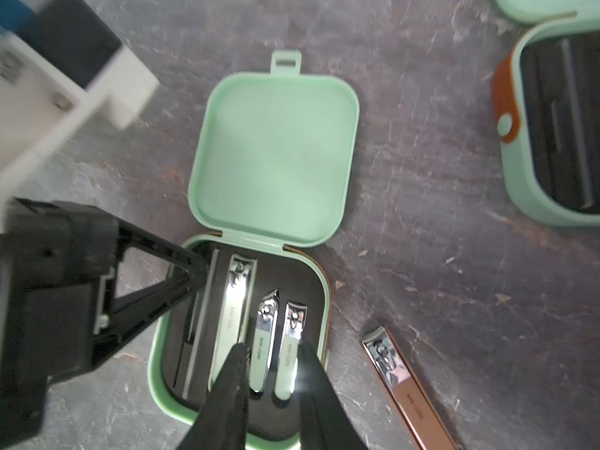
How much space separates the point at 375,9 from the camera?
7.74 inches

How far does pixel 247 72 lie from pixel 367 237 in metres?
0.151

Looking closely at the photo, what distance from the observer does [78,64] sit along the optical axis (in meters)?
0.095

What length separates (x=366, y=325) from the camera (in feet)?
0.557

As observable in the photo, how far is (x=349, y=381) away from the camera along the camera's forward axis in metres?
0.166

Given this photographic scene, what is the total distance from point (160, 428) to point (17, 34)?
0.217 meters

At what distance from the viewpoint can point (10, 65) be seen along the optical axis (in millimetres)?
87

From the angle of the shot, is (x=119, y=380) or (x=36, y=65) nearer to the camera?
(x=36, y=65)

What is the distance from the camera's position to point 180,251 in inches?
5.85

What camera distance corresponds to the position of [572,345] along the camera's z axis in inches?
6.18

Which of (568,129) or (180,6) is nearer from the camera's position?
(568,129)

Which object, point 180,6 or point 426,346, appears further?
point 180,6

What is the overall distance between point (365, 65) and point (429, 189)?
9.4 centimetres

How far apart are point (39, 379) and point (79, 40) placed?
118 millimetres

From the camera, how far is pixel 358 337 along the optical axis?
16.9cm

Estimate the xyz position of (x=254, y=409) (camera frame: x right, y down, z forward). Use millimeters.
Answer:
(-29, 106, 163)

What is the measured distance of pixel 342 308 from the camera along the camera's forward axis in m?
0.172

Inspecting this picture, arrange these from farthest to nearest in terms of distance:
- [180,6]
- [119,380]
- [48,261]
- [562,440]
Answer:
[180,6] → [119,380] → [562,440] → [48,261]

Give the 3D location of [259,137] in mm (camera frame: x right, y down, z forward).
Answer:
(-31, -62, 195)

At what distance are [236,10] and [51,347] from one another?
0.249m

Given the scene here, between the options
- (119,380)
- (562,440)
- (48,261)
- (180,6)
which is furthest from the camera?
(180,6)

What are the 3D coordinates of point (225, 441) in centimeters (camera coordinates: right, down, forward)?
(-1.8, 4.9, 6.4)

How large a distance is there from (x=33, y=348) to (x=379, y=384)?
0.544 feet
